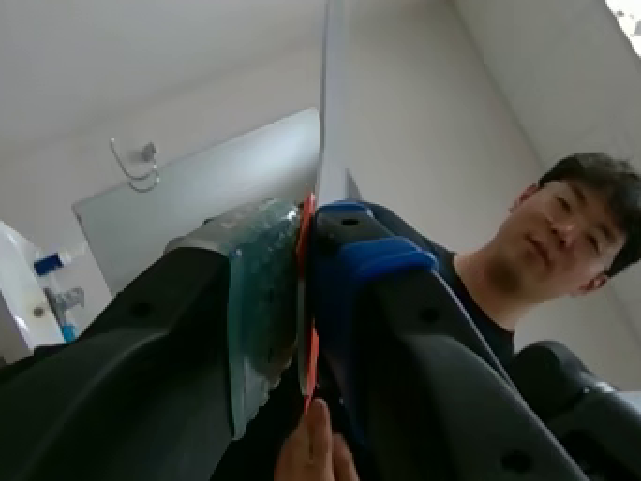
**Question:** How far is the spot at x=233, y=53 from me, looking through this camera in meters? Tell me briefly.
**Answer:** Looks like 2.23 m.

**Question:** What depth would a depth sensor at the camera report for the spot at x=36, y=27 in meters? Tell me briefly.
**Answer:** Its depth is about 1.72 m.

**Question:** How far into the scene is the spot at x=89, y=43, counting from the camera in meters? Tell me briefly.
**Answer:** The camera is 1.88 m from the spot at x=89, y=43.

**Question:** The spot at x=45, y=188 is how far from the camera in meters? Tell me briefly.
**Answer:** Approximately 2.34 m.

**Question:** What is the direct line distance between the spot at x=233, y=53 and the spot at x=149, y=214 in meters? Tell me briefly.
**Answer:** My estimate is 0.62 m.

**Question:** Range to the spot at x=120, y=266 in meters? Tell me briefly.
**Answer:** Close to 2.49 m.

